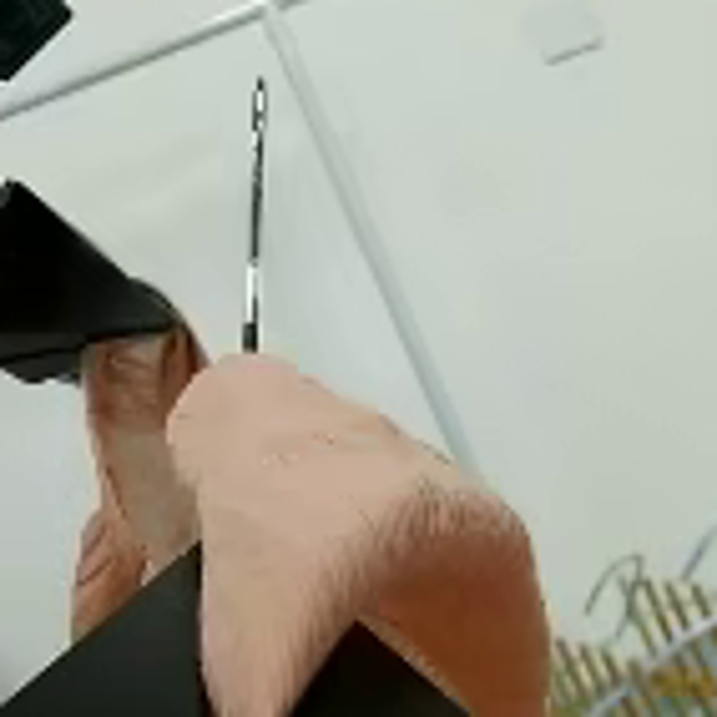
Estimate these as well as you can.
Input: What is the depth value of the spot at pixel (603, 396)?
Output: Approximately 158.2 cm.
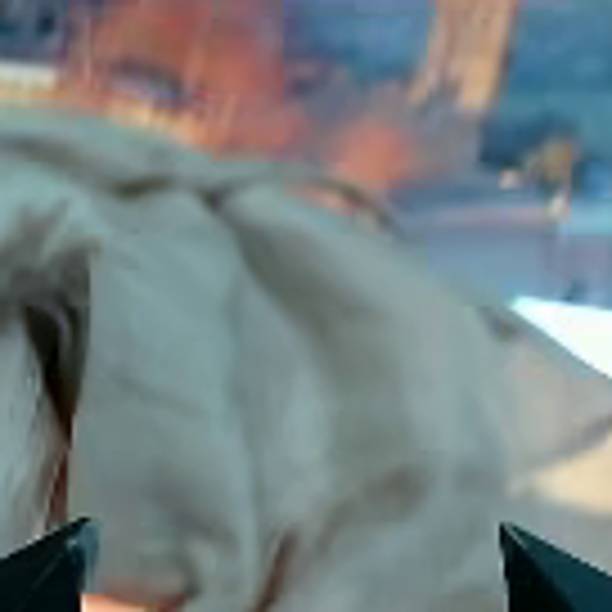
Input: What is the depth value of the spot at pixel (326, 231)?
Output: Approximately 39.9 cm.
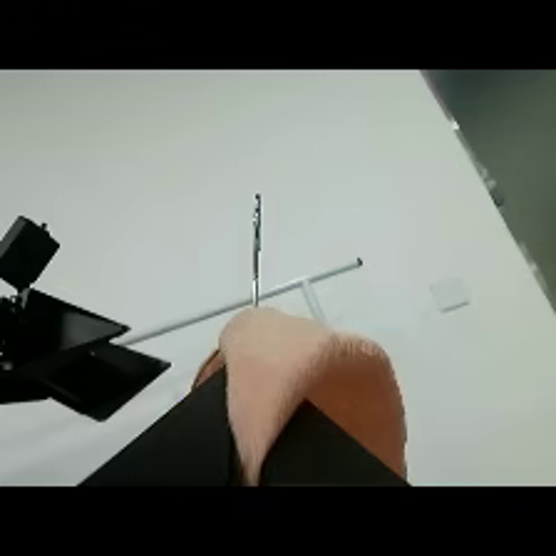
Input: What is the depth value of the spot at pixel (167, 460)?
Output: Approximately 16.2 cm.
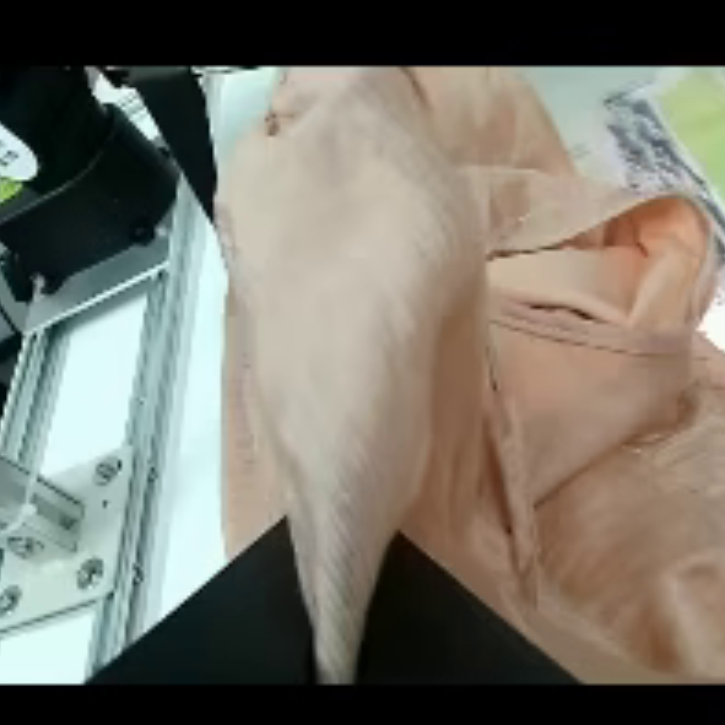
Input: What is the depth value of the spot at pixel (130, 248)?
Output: Approximately 72.3 cm.
